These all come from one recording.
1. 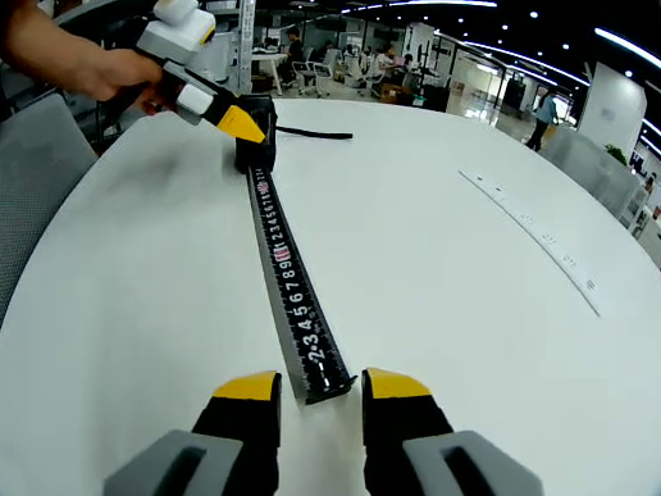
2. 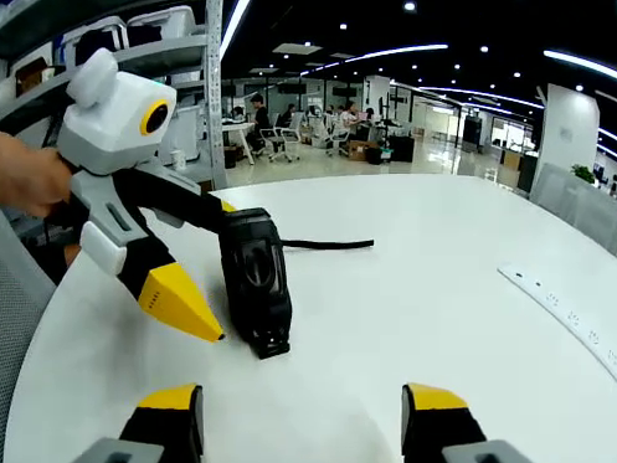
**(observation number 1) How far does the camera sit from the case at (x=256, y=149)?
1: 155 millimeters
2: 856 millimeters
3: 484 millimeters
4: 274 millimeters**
4

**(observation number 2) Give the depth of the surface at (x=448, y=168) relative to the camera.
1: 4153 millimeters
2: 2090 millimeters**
1

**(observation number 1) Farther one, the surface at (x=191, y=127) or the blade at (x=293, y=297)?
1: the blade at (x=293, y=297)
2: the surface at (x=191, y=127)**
2

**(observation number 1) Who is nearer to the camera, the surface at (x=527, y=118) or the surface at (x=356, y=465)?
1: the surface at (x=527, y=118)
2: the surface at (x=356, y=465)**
2

